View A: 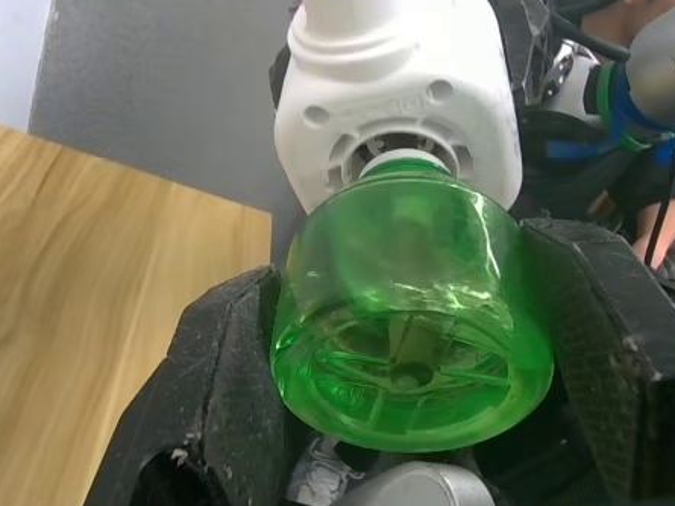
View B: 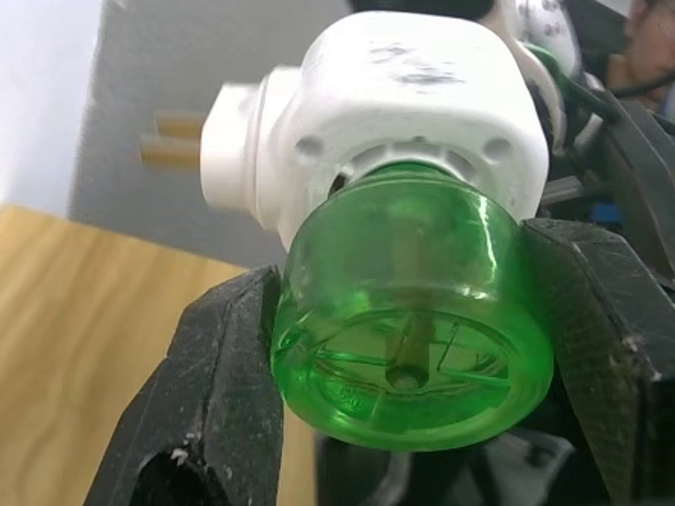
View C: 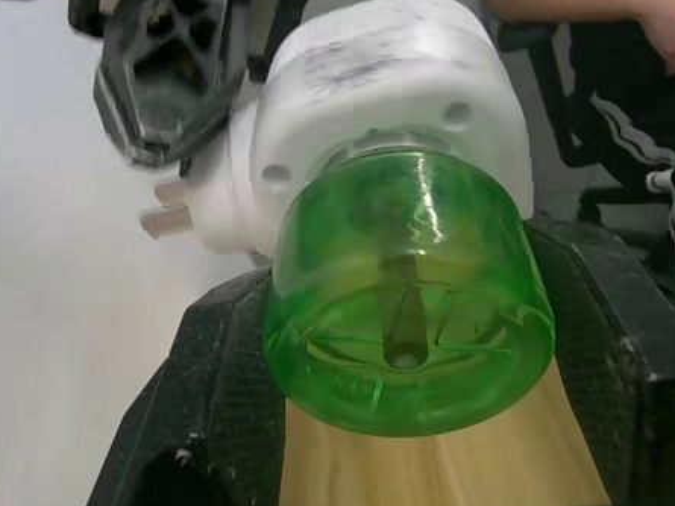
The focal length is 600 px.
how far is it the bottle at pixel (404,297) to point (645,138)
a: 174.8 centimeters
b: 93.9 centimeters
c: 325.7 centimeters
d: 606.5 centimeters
b
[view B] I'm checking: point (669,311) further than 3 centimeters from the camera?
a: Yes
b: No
a
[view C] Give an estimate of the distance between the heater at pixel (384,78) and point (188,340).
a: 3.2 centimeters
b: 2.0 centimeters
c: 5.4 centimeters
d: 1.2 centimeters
c
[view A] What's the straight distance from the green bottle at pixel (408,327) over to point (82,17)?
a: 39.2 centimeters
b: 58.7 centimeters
b
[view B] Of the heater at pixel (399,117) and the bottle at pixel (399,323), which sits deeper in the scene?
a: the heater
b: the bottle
a
